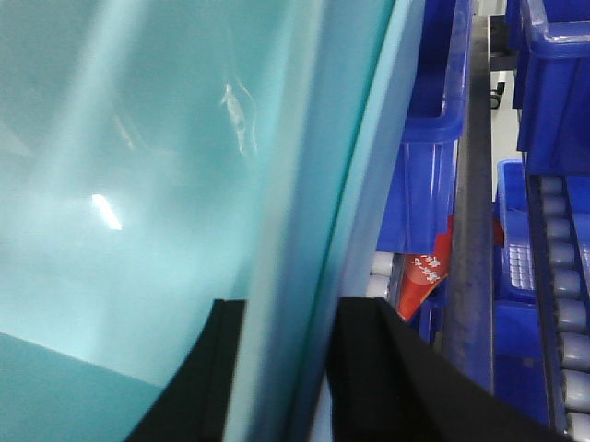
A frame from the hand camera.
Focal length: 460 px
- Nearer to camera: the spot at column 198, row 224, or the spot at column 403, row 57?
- the spot at column 403, row 57
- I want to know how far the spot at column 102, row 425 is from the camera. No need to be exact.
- 205 millimetres
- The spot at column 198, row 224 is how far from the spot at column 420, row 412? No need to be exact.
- 168 millimetres
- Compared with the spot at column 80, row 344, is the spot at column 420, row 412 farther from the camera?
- no
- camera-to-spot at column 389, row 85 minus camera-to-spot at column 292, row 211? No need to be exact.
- 44 millimetres
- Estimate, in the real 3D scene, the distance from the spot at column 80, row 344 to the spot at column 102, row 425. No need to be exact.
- 38 millimetres
